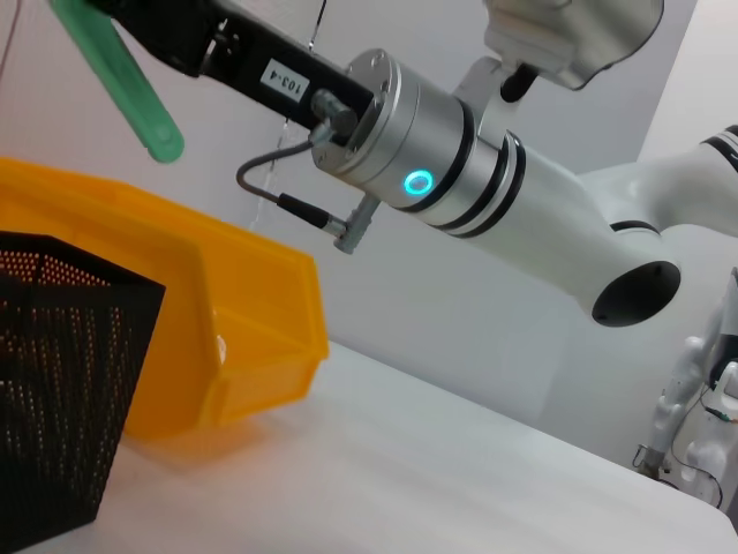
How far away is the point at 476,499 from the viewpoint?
0.498 metres

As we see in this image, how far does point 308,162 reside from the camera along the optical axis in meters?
0.866

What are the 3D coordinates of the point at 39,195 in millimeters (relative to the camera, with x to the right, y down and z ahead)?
(-192, -50, 424)

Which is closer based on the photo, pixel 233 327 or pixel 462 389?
pixel 233 327

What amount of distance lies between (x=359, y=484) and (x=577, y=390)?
2144 millimetres

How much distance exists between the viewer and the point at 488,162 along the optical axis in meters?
0.341

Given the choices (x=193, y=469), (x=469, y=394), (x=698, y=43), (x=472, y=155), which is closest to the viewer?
(x=472, y=155)

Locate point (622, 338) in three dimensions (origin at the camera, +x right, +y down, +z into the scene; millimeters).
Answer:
(884, 199, 2398)

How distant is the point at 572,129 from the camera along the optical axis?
0.772 m

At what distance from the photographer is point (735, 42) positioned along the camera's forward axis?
230.2 centimetres

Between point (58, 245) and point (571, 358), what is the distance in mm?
2315

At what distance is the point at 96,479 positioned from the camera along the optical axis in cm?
30.4

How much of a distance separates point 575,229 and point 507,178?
54 mm

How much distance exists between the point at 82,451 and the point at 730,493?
1.951 meters

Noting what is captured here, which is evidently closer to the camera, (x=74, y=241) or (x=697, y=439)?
(x=74, y=241)

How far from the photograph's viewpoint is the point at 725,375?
169.2 centimetres

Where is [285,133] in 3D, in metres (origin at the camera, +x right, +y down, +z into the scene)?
(-0.094, -0.182, 0.874)

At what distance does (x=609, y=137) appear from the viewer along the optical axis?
760 millimetres

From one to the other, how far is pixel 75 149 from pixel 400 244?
0.380 m

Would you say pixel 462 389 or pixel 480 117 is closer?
pixel 480 117

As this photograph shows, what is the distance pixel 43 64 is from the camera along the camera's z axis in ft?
1.731

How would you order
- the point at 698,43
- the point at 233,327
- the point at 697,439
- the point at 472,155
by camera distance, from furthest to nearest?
the point at 698,43 → the point at 697,439 → the point at 233,327 → the point at 472,155

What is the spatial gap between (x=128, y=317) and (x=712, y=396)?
170.7 centimetres
